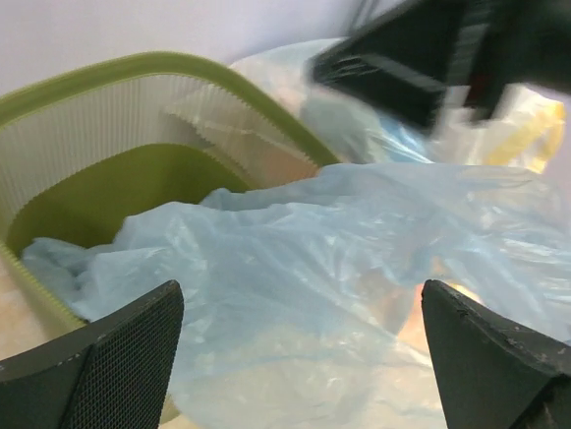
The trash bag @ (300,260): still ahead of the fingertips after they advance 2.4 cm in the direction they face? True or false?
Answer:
True.
